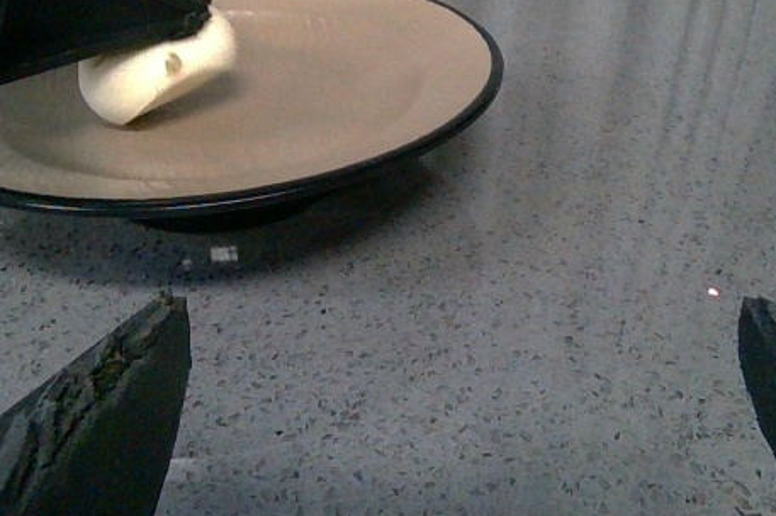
Question: Rotating the image by a full turn, which half holds the cream-white pleated bun, right or left?
A. left B. right
Answer: A

Question: With x growing to the right, is centre_x minus the cream-white pleated bun's x greater than zero?
A. no B. yes
Answer: B

